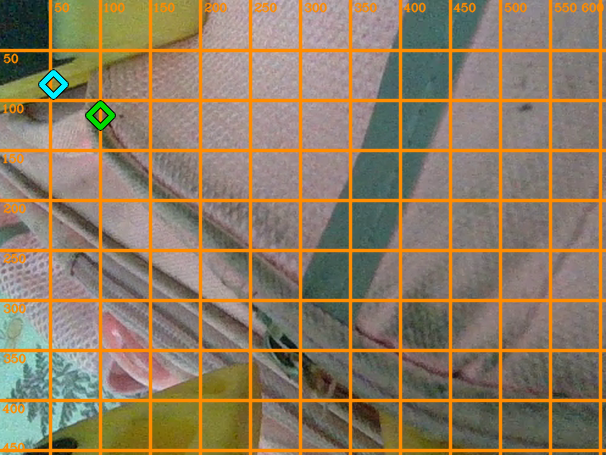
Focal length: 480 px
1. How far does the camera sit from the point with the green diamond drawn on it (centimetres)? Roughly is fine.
10 cm
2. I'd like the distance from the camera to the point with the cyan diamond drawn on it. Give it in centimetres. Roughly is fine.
10 cm
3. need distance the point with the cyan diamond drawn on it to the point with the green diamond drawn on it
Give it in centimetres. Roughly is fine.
1 cm
